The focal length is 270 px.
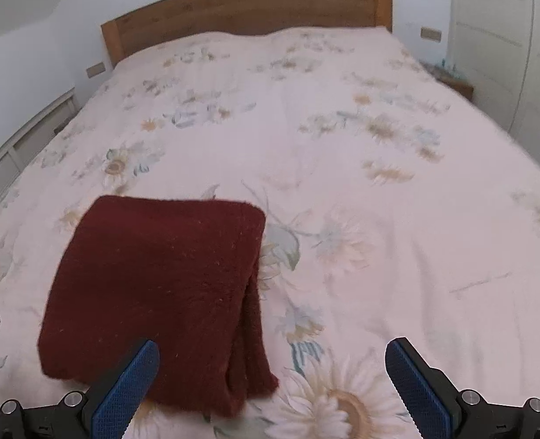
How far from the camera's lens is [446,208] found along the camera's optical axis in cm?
33.8

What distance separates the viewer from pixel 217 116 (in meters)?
0.627

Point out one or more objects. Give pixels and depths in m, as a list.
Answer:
- bed (433, 245): 0.294 m

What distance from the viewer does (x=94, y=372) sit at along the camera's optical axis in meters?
0.168

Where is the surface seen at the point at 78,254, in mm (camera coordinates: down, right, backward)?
(30, -210, -243)

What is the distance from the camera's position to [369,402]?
0.186 m

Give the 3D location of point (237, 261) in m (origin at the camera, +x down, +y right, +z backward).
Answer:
(0.035, -0.027, -0.226)

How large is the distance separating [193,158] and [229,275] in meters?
0.335

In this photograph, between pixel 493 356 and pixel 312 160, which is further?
pixel 312 160

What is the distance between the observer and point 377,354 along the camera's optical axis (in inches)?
8.57

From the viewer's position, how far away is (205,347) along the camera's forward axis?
0.550ft

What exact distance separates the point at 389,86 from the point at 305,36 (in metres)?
0.662

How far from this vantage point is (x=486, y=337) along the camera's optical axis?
203 millimetres

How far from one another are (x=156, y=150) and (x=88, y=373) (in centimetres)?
47.0

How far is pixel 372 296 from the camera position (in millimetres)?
261

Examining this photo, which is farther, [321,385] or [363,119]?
[363,119]

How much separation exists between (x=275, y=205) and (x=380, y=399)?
10.55 inches

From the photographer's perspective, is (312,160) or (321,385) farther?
(312,160)
